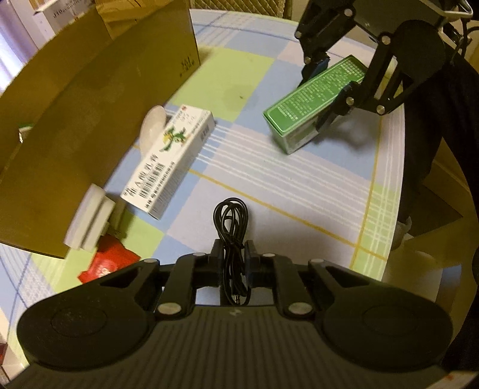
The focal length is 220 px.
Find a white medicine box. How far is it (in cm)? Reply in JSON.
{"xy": [171, 159], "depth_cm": 20.8}
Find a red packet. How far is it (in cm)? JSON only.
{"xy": [105, 266], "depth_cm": 17.8}
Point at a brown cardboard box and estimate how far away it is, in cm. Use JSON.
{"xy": [90, 105], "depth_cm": 16.5}
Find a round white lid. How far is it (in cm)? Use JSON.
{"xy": [153, 126], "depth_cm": 23.9}
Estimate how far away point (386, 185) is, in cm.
20.9
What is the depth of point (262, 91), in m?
0.27
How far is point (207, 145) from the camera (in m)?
0.24
